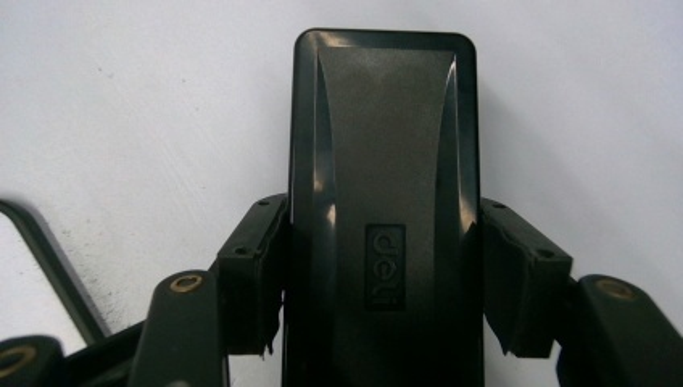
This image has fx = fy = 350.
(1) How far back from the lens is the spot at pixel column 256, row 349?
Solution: 6.7cm
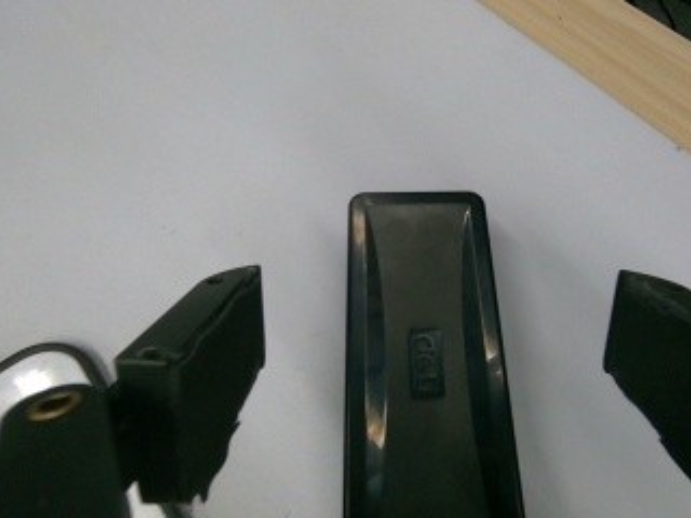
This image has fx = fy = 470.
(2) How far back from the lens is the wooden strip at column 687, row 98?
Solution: 24.3cm
